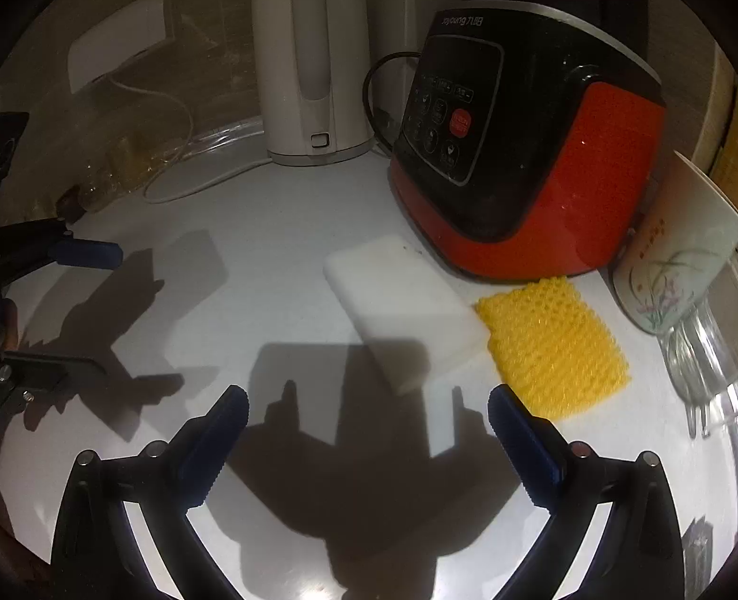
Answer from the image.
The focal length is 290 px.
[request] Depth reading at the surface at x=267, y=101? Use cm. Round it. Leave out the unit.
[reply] 27
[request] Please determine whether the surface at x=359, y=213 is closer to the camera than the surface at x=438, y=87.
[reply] No.
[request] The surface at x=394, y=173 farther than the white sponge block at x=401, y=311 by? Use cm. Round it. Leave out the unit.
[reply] 10
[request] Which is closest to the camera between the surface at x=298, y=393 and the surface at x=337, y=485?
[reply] surface at x=337, y=485
